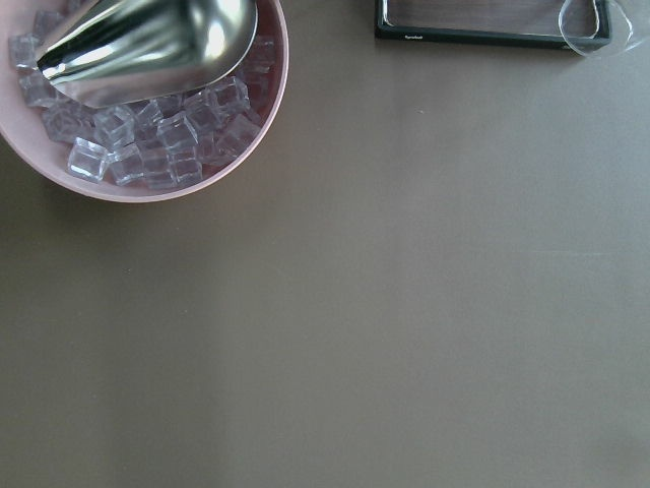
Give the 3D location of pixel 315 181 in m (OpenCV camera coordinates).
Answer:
(-0.009, -0.053, 0.404)

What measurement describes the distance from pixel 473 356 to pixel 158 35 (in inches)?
13.80

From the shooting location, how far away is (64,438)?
15.14 inches

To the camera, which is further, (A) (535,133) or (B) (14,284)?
(A) (535,133)

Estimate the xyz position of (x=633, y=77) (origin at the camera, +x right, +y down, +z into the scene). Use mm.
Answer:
(282, -151, 429)

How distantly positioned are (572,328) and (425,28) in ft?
0.966

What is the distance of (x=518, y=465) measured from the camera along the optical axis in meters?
0.415

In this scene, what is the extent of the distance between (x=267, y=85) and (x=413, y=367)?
0.858 ft

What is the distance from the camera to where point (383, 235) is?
408 millimetres

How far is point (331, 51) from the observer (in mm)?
407

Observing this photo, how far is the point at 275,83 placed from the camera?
0.330 metres

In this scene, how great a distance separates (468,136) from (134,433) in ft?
1.252

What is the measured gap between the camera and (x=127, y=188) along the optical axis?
33.7cm

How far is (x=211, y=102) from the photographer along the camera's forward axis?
1.107ft

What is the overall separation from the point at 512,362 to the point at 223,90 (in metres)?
0.330

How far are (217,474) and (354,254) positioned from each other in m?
0.218

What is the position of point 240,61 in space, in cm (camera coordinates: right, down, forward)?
(-5.8, -12.2, 31.6)

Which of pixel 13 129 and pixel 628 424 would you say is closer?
pixel 13 129

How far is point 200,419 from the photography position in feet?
1.292

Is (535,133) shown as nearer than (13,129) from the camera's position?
No

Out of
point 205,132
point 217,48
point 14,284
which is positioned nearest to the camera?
point 217,48

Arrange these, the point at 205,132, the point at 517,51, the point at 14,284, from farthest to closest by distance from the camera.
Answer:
the point at 517,51, the point at 14,284, the point at 205,132

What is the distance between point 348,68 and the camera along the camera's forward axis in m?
0.408
